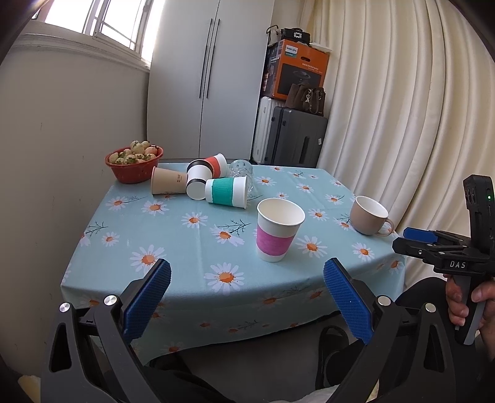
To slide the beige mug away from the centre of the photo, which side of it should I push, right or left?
left
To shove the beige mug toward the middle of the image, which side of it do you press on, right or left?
right
